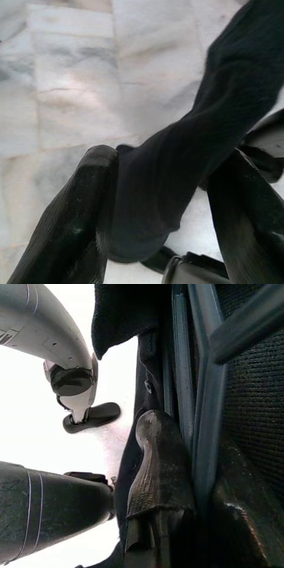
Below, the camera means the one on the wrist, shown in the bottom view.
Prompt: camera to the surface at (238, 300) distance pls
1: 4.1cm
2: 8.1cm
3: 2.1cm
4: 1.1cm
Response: 2

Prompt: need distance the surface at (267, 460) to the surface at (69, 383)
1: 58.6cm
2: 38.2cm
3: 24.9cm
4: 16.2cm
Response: 2

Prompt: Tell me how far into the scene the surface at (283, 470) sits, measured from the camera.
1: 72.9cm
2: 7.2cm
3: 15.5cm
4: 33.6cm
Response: 2

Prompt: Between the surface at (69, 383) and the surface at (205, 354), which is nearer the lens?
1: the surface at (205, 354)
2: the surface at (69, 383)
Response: 1

